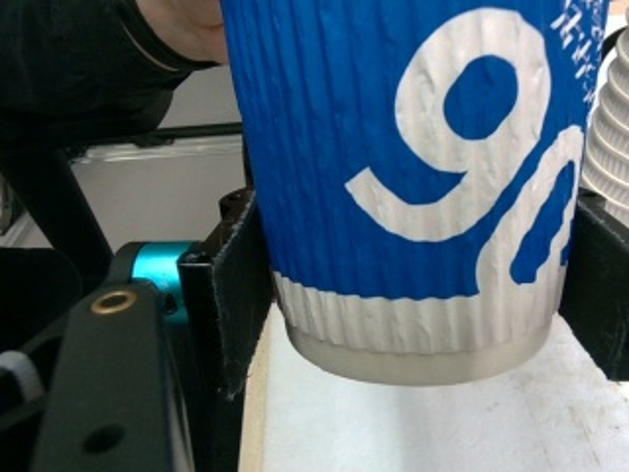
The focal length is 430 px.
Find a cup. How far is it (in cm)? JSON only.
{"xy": [400, 148], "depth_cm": 6.5}
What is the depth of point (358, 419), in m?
0.227
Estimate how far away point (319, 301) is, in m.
0.082
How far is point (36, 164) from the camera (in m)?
0.381
